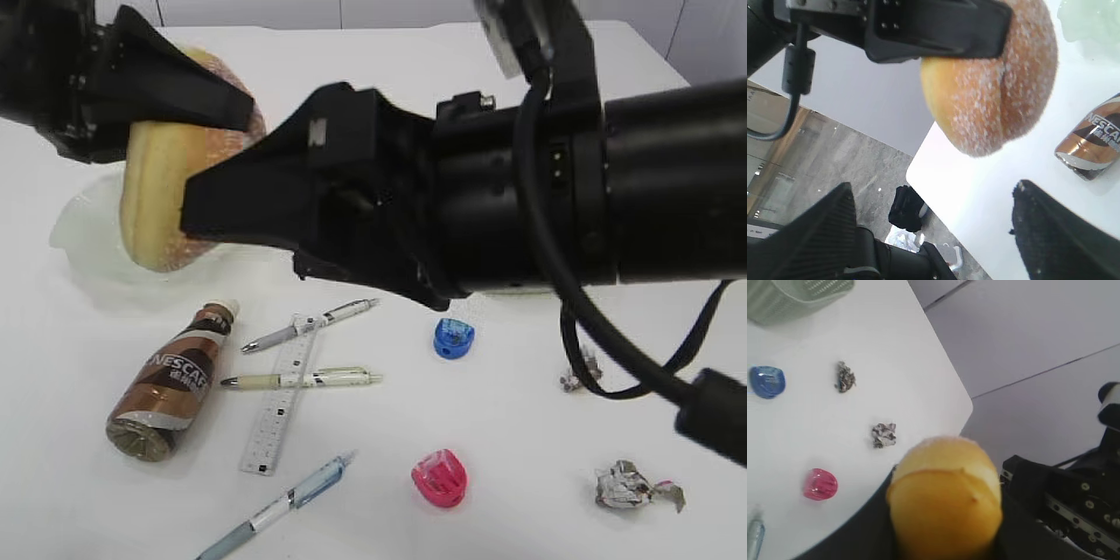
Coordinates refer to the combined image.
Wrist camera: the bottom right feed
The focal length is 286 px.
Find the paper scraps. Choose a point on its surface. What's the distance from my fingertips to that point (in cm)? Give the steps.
Where the fingertips would meet: pixel (939, 486), depth ≈ 12.0 cm
Paper scraps: pixel (884, 435), depth ≈ 49.0 cm
Forward = object depth − fingertip depth = 49.0 − 12.0 = 37.0 cm
Right of the fingertips ≈ -8.7 cm
Down from the fingertips ≈ 1.1 cm
Straight-line distance = √(forward² + right² + down²) = √(37.0² + (-8.7)² + 1.1²) = 38.0 cm
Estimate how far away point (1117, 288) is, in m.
0.772
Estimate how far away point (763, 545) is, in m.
0.311
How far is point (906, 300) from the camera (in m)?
0.695
